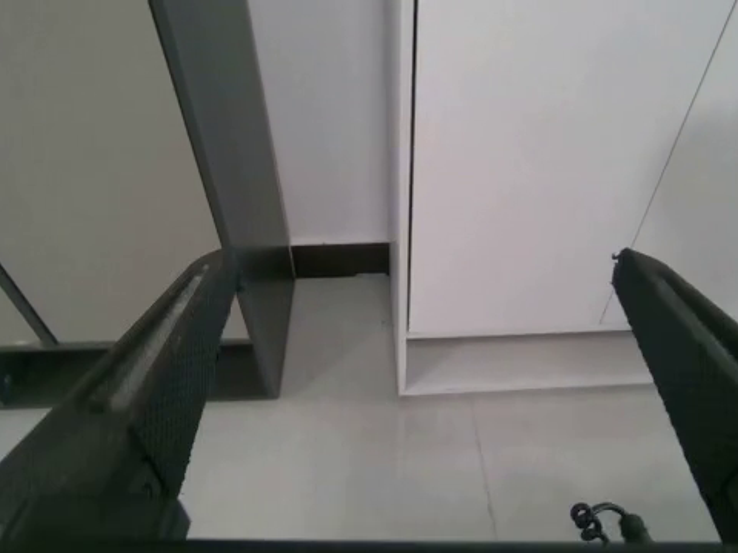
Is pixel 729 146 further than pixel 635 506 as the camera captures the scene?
No

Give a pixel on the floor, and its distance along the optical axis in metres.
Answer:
(359, 446), 0.634 metres

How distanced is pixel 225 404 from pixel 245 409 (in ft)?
0.095

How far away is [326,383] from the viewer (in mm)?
704

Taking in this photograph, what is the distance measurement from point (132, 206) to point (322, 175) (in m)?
0.324

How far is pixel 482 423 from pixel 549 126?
397mm

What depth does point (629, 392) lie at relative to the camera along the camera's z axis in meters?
0.682

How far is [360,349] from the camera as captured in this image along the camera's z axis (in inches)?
29.39

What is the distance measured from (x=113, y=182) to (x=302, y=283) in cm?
42.9

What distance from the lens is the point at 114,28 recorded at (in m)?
0.361

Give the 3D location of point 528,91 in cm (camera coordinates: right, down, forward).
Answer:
(12.5, -14.7, 39.6)

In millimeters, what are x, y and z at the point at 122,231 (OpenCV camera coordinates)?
(-231, -43, 480)

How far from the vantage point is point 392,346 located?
0.751m

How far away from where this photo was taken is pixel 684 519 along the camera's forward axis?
0.555 meters

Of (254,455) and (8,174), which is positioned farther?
(254,455)

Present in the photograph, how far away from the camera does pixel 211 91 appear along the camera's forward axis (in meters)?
0.449

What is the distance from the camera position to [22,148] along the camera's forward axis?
1.388 ft

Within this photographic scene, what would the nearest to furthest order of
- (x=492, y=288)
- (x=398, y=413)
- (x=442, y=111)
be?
1. (x=442, y=111)
2. (x=492, y=288)
3. (x=398, y=413)
